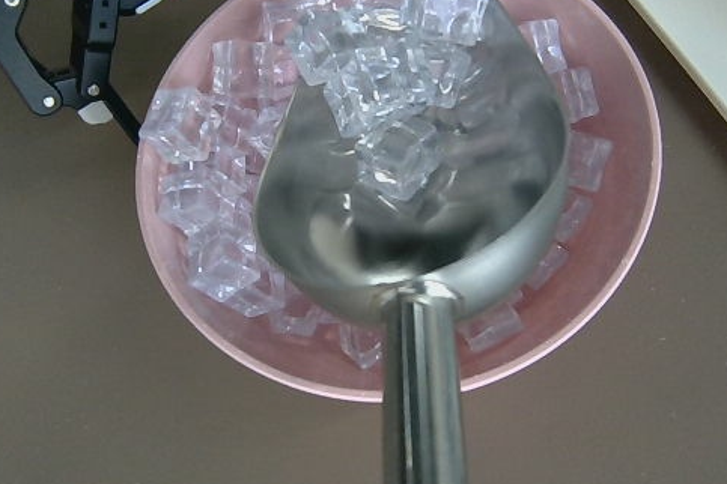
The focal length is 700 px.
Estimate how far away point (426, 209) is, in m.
0.155
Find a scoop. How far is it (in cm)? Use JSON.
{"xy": [413, 271], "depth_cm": 14.3}
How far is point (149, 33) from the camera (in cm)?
42.0
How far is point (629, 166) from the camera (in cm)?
26.9
